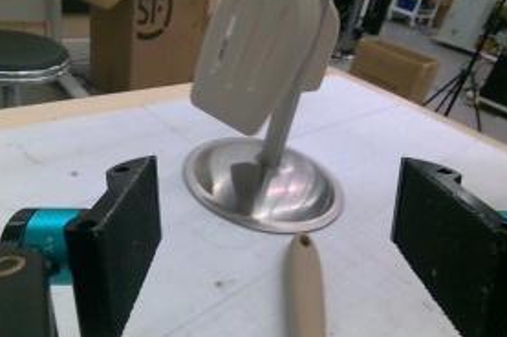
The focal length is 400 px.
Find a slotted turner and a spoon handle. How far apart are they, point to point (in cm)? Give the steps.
Slotted turner: pixel (260, 33), depth ~ 26.0 cm
Spoon handle: pixel (308, 306), depth ~ 23.5 cm
Gap across the image ~ 17.2 cm
Depth gap = 26.0 - 23.5 = 2.5 cm
Total distance = sqrt(gap across the image**2 + depth gap**2) = sqrt(17.2**2 + 2.5**2) = 17.4 cm
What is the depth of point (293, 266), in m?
0.27
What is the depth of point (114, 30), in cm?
172.9
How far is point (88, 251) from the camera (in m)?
0.06
